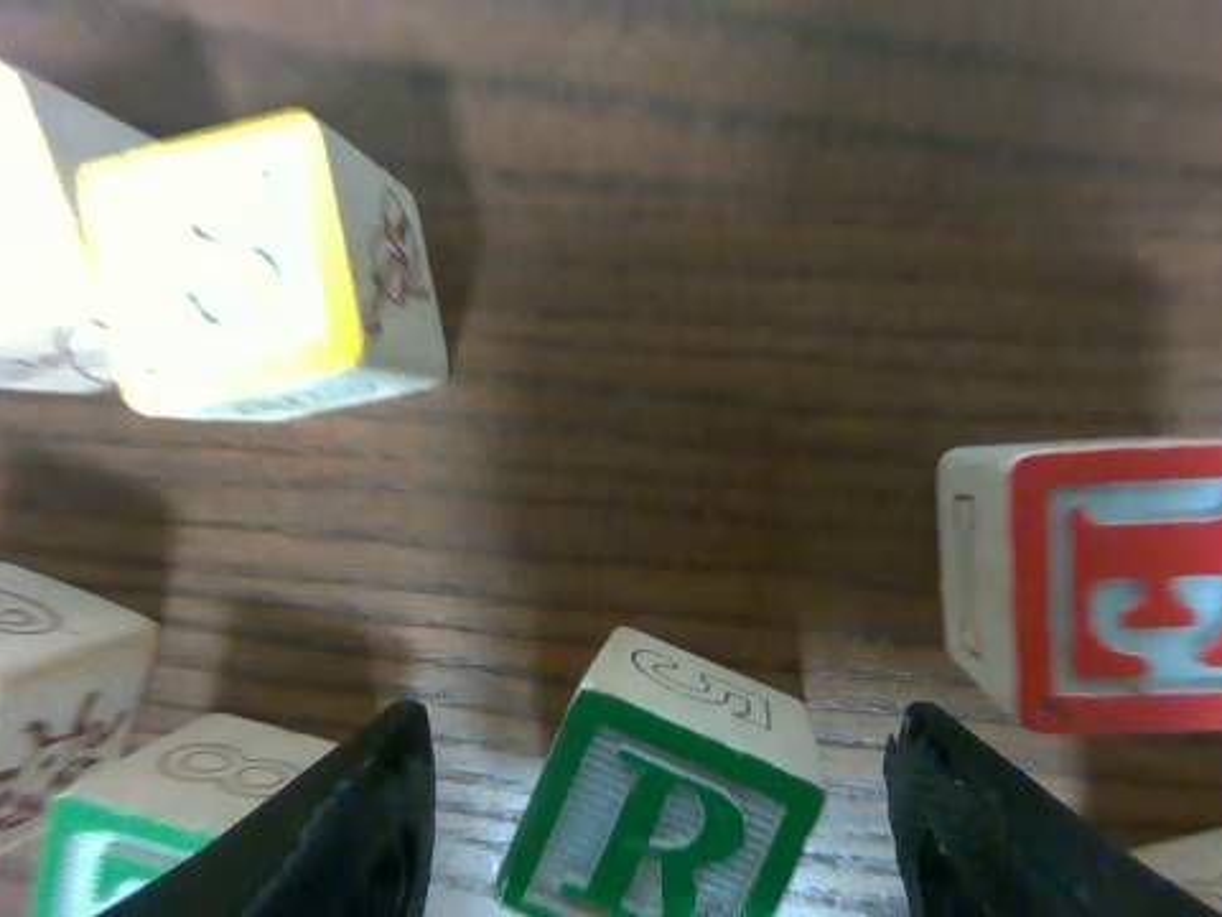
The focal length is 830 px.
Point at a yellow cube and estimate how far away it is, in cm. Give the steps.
Position in the image: (250, 225)
Endpoints: (103, 304), (422, 237)
Size in the image = √((422 - 103)² + (304 - 237)²) = 326 px
Actual size ≈ 4.0 cm
Depth = focal length × actual size / size in the image = 830 × 4.0 / 326 = 10.2 cm
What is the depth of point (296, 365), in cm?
9.4
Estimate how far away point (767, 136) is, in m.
0.12
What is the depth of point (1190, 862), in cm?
10.9
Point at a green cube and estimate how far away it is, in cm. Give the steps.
Position in the image: (668, 818)
Endpoints: (550, 759), (796, 863)
Size in the image = √((796 - 550)² + (863 - 759)²) = 267 px
Actual size ≈ 2.9 cm
Depth = focal length × actual size / size in the image = 830 × 2.9 / 267 = 9.0 cm
